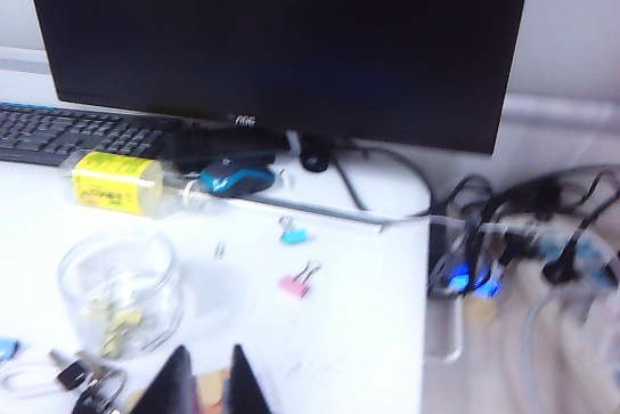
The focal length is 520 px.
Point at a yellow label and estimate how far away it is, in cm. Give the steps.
Position in the image: (107, 179)
Endpoints: (107, 208), (115, 154)
Size in pixels = √((115 - 107)² + (208 - 154)²) = 55 px
Real size ≈ 6.4 cm
Depth = focal length × real size / size in pixels = 520 × 6.4 / 55 = 60.5 cm
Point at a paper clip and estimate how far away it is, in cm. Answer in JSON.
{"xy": [296, 285], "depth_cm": 49.6}
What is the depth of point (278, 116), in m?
0.600
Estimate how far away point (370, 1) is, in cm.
49.9
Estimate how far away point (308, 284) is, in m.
0.506
